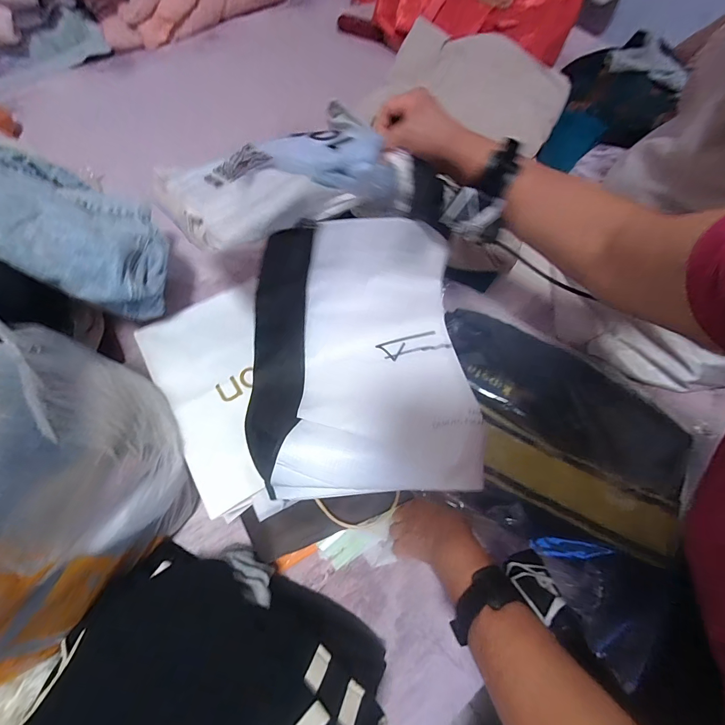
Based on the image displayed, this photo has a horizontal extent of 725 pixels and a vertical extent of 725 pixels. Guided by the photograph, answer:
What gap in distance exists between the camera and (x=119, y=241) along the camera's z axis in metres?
0.46

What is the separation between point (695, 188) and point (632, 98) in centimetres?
57.4

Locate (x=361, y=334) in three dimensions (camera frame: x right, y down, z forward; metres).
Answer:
(-0.002, -0.037, 0.470)

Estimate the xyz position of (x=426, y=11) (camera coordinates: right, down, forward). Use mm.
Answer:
(140, -772, 781)

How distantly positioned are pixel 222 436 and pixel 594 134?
86.9cm

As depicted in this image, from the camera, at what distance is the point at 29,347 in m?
0.32

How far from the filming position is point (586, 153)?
70.2 cm

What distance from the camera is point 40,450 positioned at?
257 mm

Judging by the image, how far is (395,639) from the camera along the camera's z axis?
0.40 metres

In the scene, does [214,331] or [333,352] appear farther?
[214,331]

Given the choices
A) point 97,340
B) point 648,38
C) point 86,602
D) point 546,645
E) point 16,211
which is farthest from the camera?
point 648,38

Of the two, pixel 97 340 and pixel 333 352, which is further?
pixel 97 340

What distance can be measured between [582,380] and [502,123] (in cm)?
57.7

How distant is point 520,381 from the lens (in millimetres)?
442

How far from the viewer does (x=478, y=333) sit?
475mm

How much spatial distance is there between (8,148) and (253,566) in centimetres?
72.7

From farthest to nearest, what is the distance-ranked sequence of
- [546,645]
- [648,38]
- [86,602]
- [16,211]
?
[648,38], [16,211], [86,602], [546,645]

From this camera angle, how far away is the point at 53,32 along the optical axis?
89.8cm

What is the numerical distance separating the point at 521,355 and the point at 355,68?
996 mm

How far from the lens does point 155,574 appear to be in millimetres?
378

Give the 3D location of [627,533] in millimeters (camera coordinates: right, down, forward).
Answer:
(307, 198, 412)

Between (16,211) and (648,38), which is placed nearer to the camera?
(16,211)

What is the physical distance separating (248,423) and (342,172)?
0.29m
